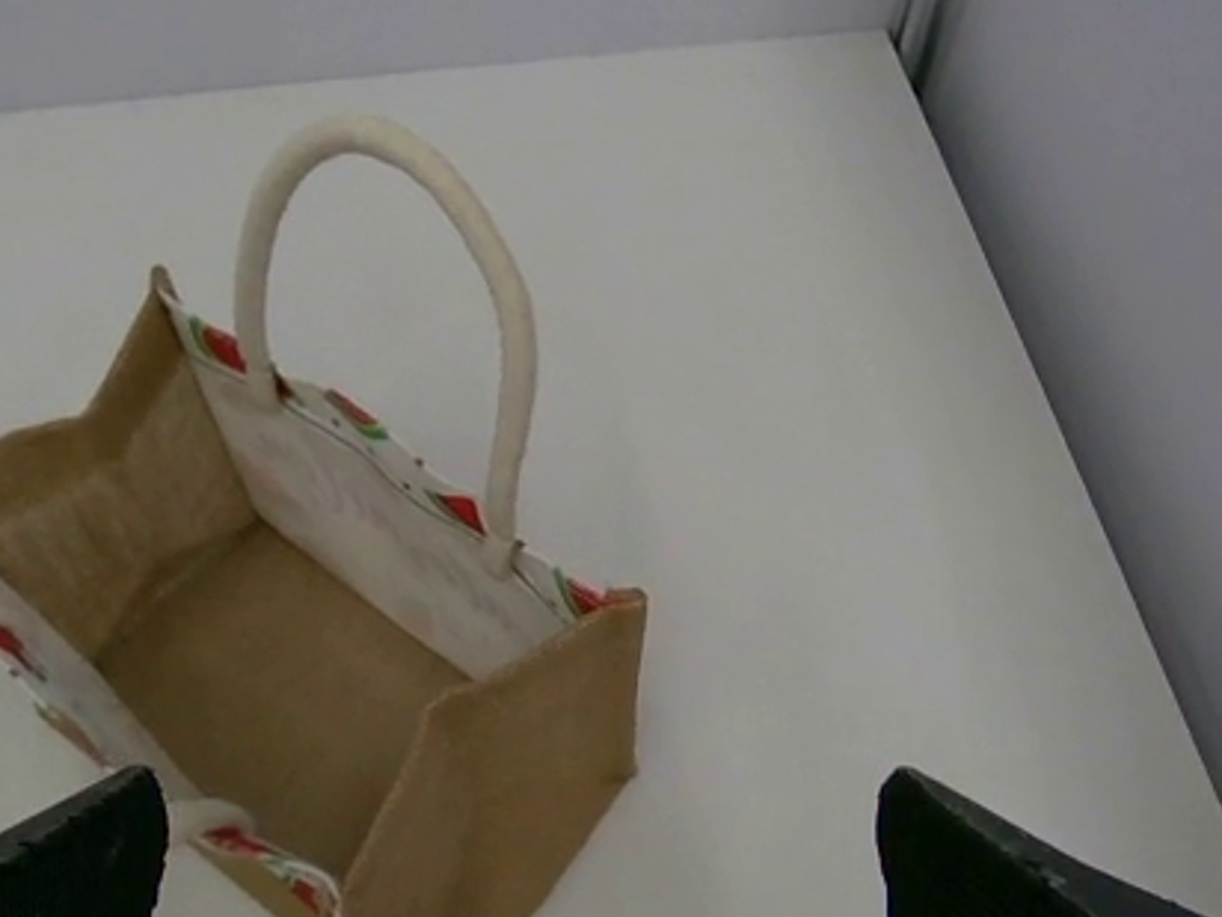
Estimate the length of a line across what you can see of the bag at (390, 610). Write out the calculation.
Real size ≈ 25.2 cm
Edge pixels: (140, 314), (582, 837)
Size in pixels = √((582 − 140)² + (837 − 314)²) = 685 px
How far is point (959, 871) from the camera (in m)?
0.118
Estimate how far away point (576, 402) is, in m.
0.574
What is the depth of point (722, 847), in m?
0.466
